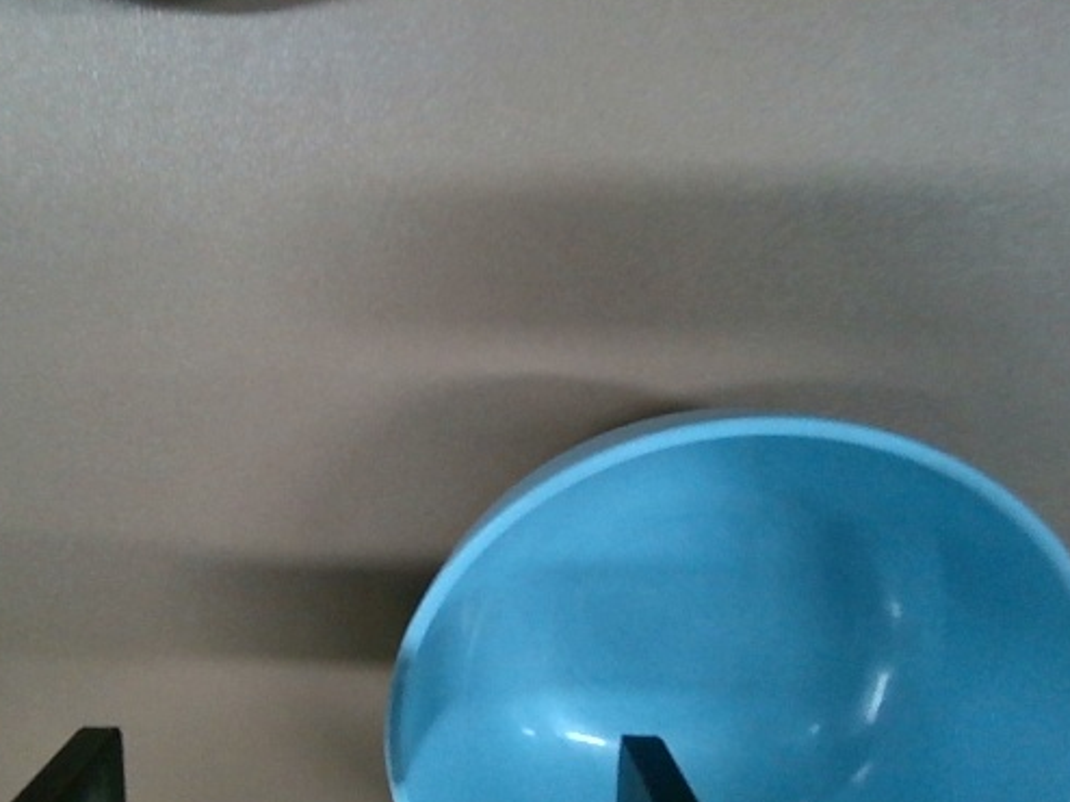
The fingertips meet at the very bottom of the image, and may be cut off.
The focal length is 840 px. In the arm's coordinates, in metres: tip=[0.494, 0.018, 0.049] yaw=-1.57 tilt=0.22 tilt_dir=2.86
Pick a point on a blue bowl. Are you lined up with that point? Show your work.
Blue bowl: at (858, 642)
Spot straight below the gripper: (377, 749)
Offset right in the picture ≈ 0.111 m
Offset up in the picture ≈ 0.006 m
Picture right, in the arm's axes = (cos(yaw), sin(yaw)) = (cos(-1.57), sin(-1.57)) = (0.001, -1.000)
Picture up, in the arm's axes = (-sin(yaw), cos(yaw)) = (1.000, 0.001)
Move = offset right · picture right + offset up · picture up = 0.111 · (0.001, -1.000) + 0.006 · (1.000, 0.001) = (0.006, -0.111) m
Target = tip + move = (0.494, 0.018) + (0.006, -0.111) = (0.500, -0.093) m
Distance to move = √(0.006² + (-0.111)²) = 0.111 m
Lined up (within 0.02 m)? 0.111 ≥ 0.02, so no
